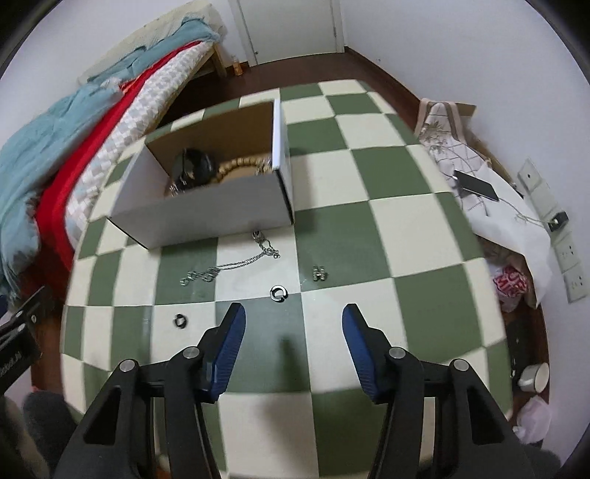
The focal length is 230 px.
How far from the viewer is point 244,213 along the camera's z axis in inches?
7.47

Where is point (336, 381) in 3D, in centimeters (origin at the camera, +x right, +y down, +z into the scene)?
(3.2, 9.7, 14.7)

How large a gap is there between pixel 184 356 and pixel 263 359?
0.107m

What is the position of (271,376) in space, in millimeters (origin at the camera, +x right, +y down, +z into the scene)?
(-17, 97, 156)

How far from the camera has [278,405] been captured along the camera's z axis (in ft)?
0.474

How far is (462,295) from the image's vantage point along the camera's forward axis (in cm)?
15.5

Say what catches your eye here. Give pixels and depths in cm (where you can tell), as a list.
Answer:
- open cardboard box (207, 217): 19.0 cm
- small clasp (318, 272): 18.8 cm
- silver chain (236, 264)
- darker ring (180, 320)
- beaded strand (240, 164)
- green-and-cream checked desk (405, 235): 18.9 cm

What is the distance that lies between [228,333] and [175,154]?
0.261 meters

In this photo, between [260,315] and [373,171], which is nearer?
[260,315]

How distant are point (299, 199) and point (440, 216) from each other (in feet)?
0.479

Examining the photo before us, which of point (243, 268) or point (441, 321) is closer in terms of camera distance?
point (441, 321)

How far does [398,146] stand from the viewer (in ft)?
0.792

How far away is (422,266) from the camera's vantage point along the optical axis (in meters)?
0.174

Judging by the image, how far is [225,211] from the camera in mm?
184

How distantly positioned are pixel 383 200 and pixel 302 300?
0.124 m

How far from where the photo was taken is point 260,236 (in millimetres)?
211

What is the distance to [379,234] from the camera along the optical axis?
194 millimetres

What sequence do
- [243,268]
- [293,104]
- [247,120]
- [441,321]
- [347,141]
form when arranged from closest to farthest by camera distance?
[441,321], [243,268], [247,120], [347,141], [293,104]
